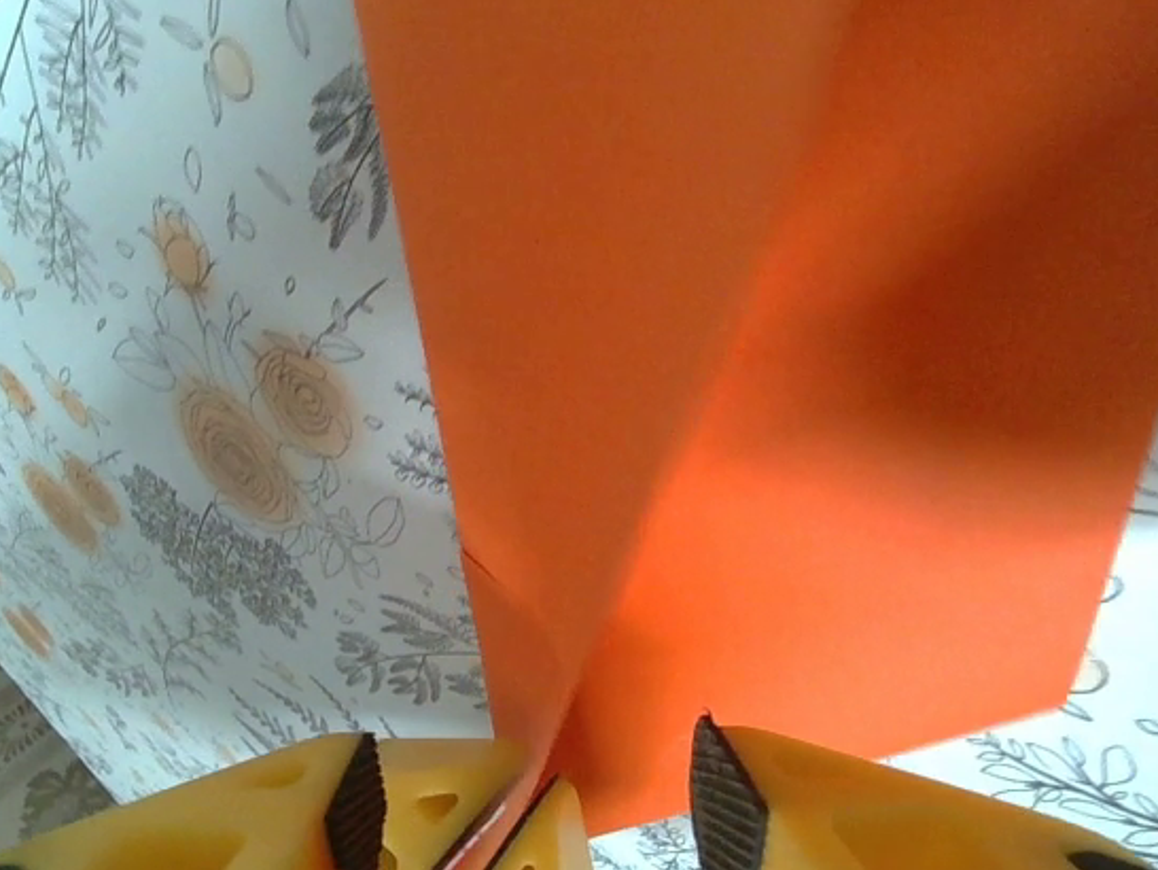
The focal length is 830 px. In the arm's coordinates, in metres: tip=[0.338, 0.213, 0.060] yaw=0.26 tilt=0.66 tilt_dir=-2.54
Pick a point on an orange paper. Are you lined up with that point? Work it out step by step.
Orange paper: at (804, 242)
Going straight down, the gripper lands at: (707, 549)
Offset right in the picture ~ 0.004 m
Offset up in the picture ~ 0.047 m
Picture right, in the arm's axes = (cos(yaw), sin(yaw)) = (cos(0.26), sin(0.26)) = (0.966, 0.257)
Picture up, in the arm's axes = (-sin(yaw), cos(yaw)) = (-0.257, 0.966)
Move = offset right * picture right + offset up * picture up = 0.004 * (0.966, 0.257) + 0.047 * (-0.257, 0.966) = (-0.008, 0.046) m
Goal = tip + move = (0.338, 0.213) + (-0.008, 0.046) = (0.330, 0.259) m
Distance to move = sqrt((-0.008)**2 + 0.046**2) = 0.047 m
Lined up (within 0.02 m)? 0.047 >= 0.02, so no
